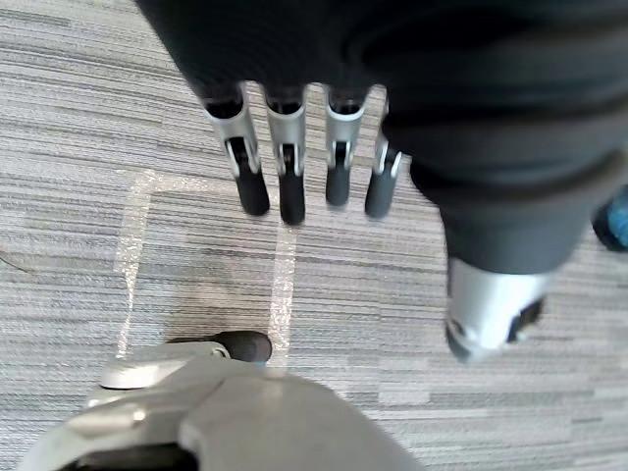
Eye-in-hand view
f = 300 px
I need to know if the spot at (274, 52) is closer than 16 cm to the camera. Reply YES or NO. Answer: YES.
I need to know if the spot at (406, 390) is closer than 27 cm to the camera. Reply YES or NO. Answer: NO.
I need to know if the spot at (515, 425) is closer than 88 cm to the camera. Reply YES or NO. Answer: YES.
I need to know if the spot at (374, 194) is closer than 10 cm to the camera. Reply YES or NO. Answer: NO.
I need to know if the spot at (517, 288) is closer than 4 cm to the camera. Reply YES or NO. Answer: NO.
I need to know if the spot at (453, 175) is closer than 10 cm to the camera. Reply YES or NO. Answer: YES.
